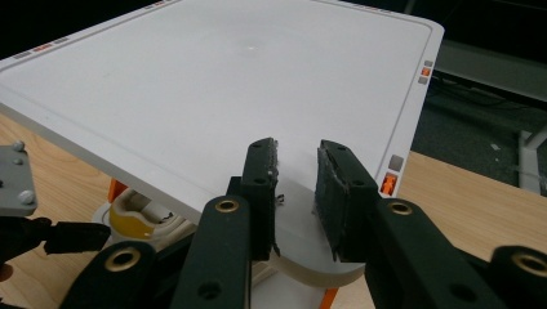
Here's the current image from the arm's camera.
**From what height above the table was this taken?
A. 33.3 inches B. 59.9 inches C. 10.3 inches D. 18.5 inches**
C. 10.3 inches

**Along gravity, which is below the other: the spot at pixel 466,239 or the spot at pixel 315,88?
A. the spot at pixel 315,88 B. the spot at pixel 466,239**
B. the spot at pixel 466,239

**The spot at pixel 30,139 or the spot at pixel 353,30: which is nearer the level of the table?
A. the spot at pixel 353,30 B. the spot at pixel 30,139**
B. the spot at pixel 30,139

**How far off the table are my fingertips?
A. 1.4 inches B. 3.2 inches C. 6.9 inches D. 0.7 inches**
C. 6.9 inches

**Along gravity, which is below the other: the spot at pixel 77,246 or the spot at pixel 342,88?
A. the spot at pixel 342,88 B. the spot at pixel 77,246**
B. the spot at pixel 77,246

